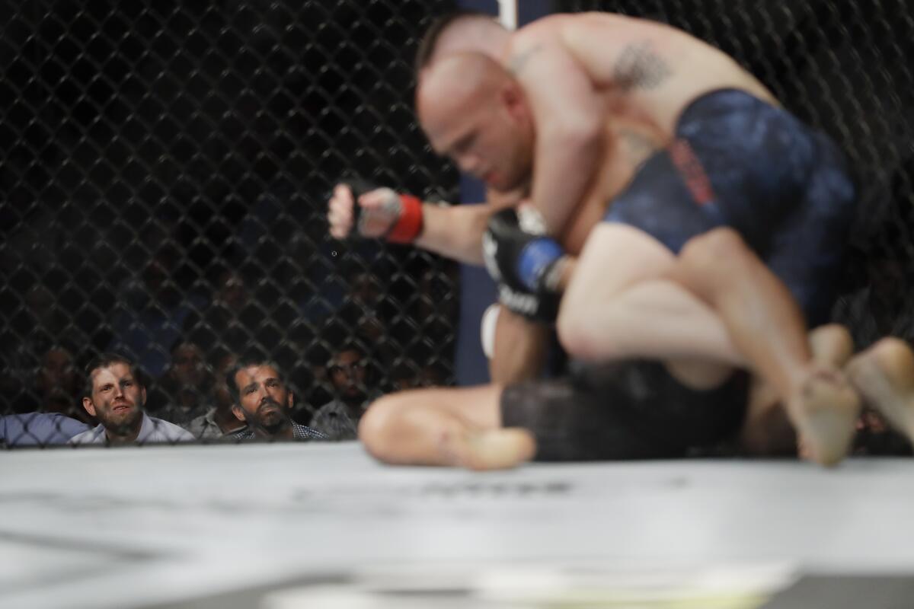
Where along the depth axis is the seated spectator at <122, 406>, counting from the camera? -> 3734mm.
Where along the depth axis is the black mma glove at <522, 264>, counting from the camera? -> 2641mm.
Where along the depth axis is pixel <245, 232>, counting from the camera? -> 4439mm.
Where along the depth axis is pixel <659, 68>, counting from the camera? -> 2700mm.
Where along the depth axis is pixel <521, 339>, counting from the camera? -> 2905mm.
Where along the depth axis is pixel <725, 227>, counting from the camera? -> 2532mm.
